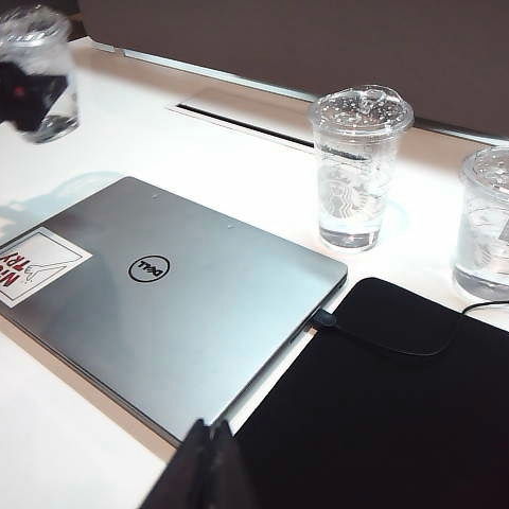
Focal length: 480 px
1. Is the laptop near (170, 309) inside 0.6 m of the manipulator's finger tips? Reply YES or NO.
YES
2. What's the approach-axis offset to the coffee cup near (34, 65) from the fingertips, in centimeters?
37.3 cm
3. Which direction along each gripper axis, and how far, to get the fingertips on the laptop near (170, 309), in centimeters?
7.6 cm left, 18.5 cm down, 27.6 cm forward
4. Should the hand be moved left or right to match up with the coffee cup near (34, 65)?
left
